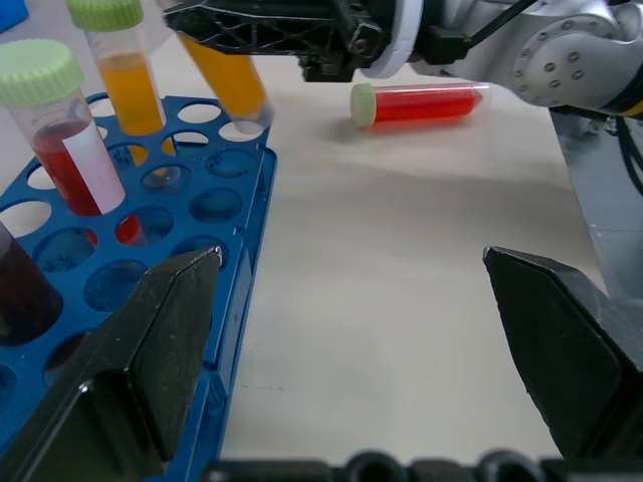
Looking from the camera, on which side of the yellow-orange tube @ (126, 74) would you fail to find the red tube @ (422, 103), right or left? Left
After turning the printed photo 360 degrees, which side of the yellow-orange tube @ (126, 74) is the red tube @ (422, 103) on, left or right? Right
